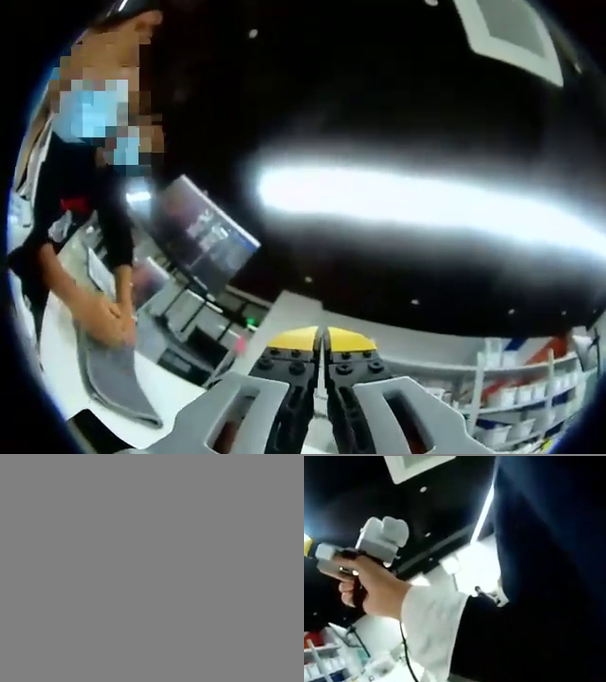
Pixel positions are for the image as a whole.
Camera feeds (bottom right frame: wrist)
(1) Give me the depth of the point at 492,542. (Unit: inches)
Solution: around 259.2 inches
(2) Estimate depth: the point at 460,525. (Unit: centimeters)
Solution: around 479.9 centimeters
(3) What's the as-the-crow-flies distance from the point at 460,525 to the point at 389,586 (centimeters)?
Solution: around 470.1 centimeters
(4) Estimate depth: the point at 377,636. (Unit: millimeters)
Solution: around 5244 millimeters
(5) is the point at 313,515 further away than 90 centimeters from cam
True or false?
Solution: true
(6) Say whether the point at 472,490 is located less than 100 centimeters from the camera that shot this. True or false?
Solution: false
